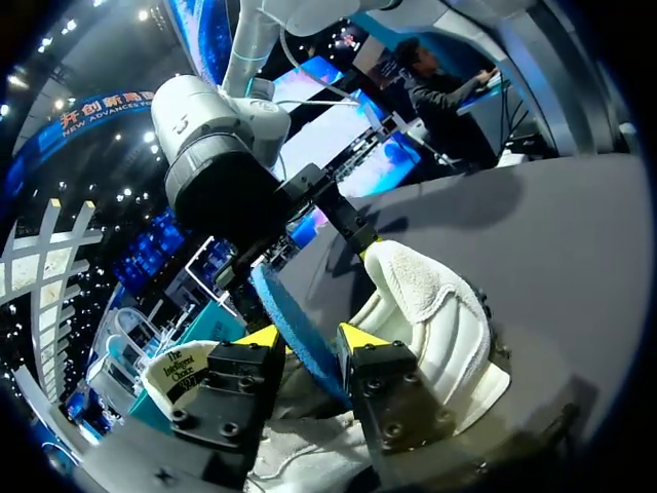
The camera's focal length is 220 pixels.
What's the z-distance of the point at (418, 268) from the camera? approx. 9.5cm
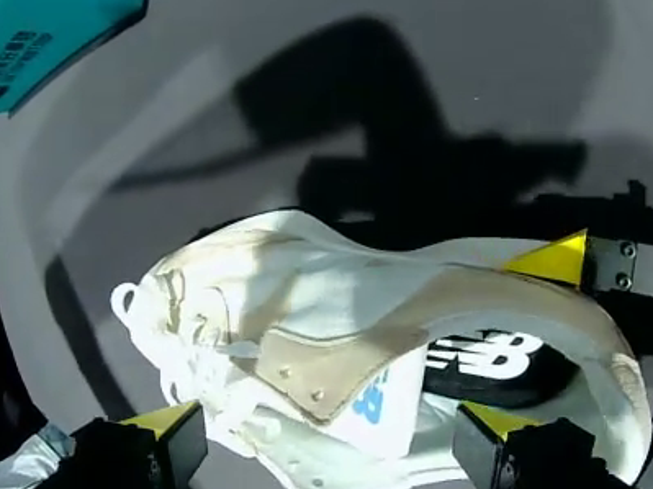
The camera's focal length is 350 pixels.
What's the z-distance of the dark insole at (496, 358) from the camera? approx. 14.0cm
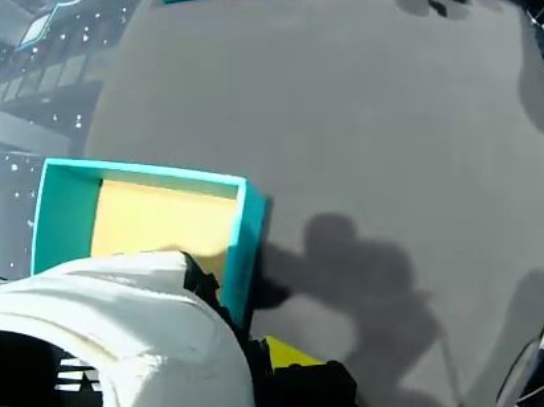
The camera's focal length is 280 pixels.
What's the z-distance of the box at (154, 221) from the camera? approx. 40.9cm
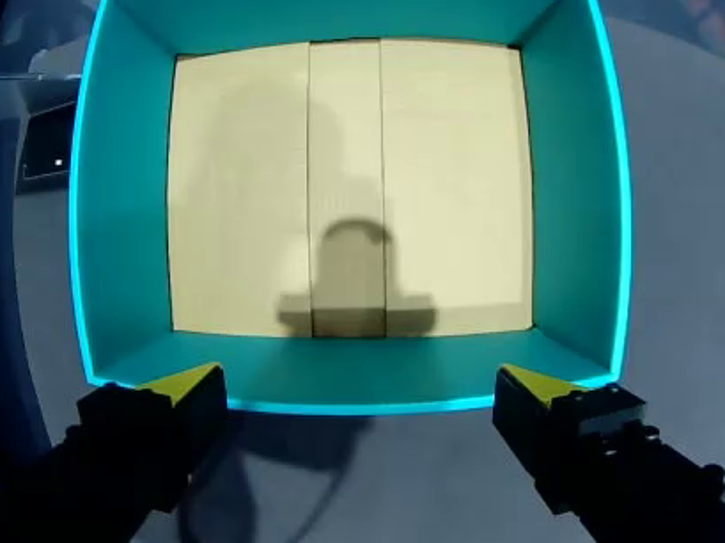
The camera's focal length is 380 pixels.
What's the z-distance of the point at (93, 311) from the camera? approx. 21.8cm
